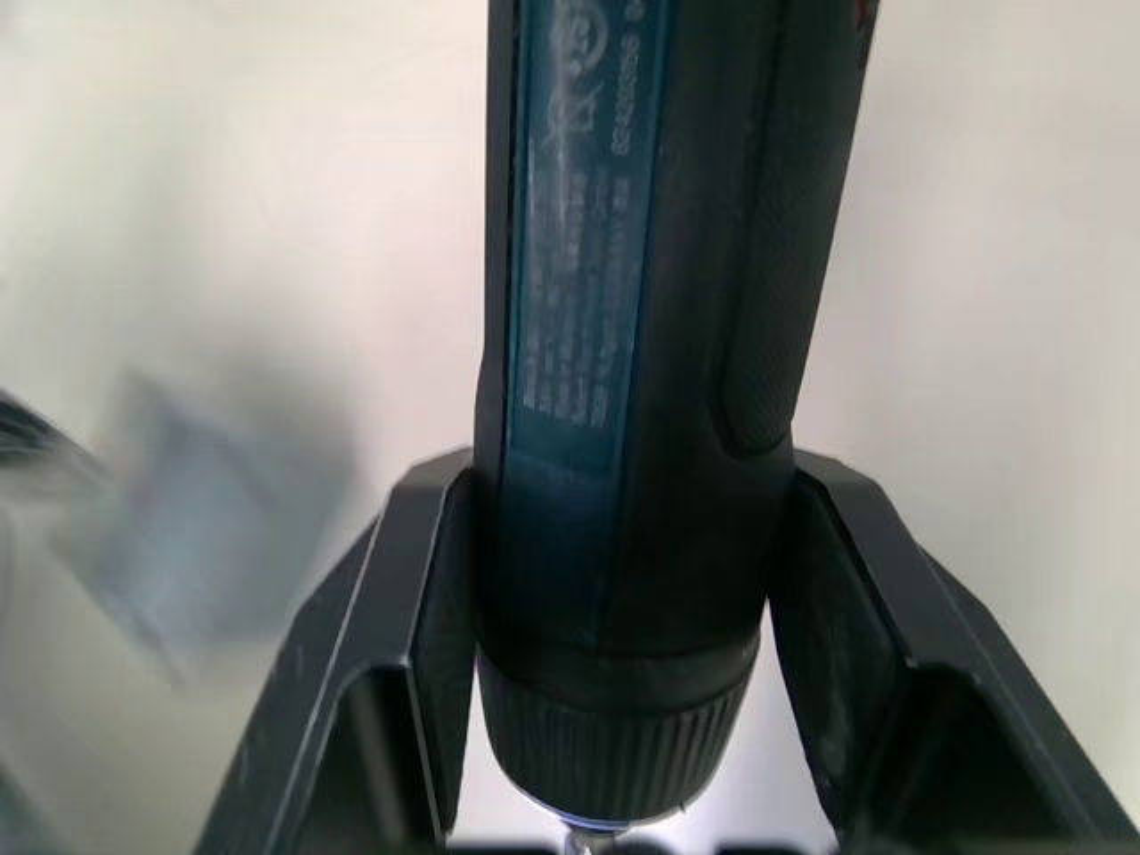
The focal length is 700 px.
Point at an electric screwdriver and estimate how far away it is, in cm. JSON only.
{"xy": [670, 134], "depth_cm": 5.8}
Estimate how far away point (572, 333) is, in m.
0.065
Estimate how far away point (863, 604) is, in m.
0.064
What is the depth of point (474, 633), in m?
0.085
